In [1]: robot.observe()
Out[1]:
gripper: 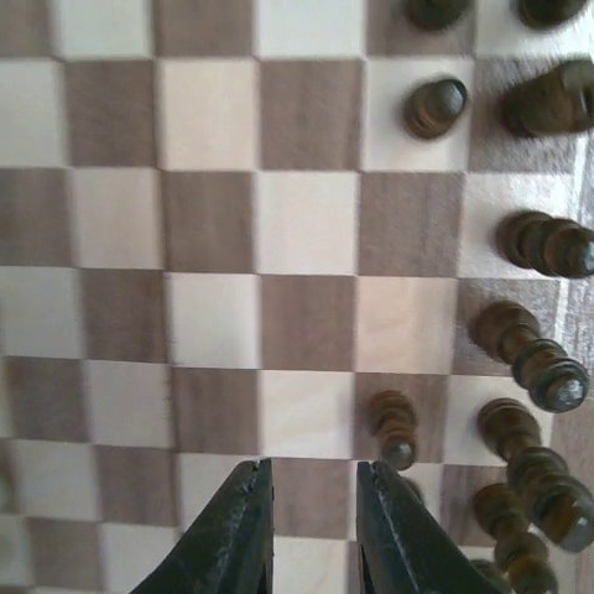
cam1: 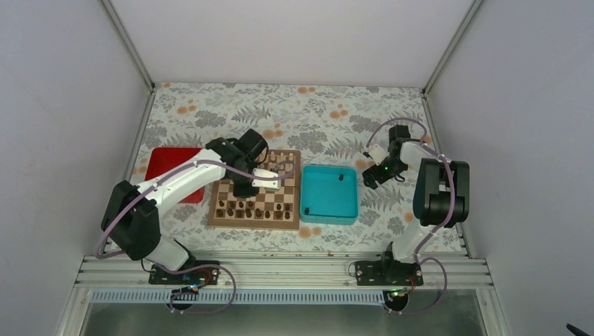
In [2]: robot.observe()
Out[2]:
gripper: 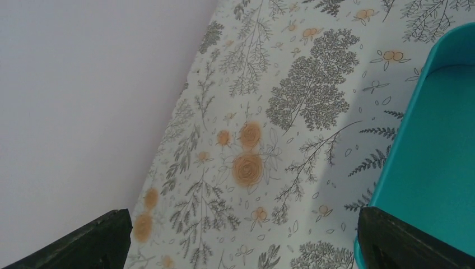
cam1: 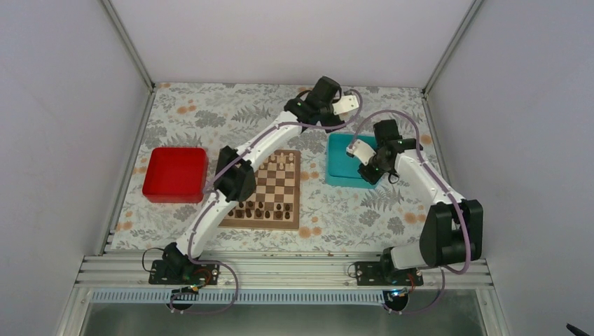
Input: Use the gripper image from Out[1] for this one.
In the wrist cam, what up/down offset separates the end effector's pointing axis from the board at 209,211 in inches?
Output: up 1.0 inches
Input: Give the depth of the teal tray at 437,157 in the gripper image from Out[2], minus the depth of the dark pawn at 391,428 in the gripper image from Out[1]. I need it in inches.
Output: 1.5 inches
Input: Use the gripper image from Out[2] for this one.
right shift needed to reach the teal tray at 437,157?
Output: yes
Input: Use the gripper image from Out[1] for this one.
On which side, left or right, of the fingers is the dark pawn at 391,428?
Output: right
